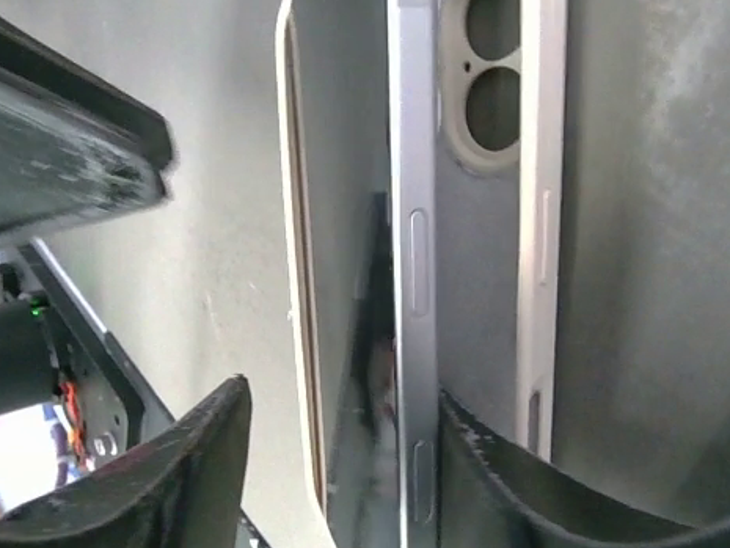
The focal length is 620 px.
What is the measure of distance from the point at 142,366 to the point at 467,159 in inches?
8.58

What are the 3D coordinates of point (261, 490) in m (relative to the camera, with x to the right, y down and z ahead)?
(-0.040, 0.083, 0.231)

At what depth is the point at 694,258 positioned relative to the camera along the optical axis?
4.14 inches

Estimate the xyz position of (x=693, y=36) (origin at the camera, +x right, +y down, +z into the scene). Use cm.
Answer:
(5.2, -3.8, 10.0)

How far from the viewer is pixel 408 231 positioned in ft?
0.336

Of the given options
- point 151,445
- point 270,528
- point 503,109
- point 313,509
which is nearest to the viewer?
point 151,445

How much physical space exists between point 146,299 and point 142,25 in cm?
11.4

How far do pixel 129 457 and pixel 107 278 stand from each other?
0.764 feet

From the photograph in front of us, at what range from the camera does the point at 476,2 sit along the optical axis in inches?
5.01

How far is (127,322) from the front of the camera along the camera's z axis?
0.975ft

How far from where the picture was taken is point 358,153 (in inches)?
4.52

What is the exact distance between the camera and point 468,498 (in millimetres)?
89

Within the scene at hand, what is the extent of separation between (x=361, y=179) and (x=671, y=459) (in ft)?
0.255

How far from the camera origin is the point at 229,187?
0.680 feet

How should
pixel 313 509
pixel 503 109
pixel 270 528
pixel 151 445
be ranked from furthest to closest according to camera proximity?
pixel 270 528
pixel 313 509
pixel 503 109
pixel 151 445

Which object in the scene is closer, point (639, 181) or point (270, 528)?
point (639, 181)

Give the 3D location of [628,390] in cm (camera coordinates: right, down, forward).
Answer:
(5.0, 2.2, 11.8)

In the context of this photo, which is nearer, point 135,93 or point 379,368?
point 379,368

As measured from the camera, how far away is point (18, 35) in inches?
5.52

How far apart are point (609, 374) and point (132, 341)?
240 millimetres

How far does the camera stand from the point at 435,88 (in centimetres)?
9.9

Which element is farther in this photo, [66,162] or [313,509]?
[313,509]

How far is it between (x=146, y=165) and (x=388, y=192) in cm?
5.9
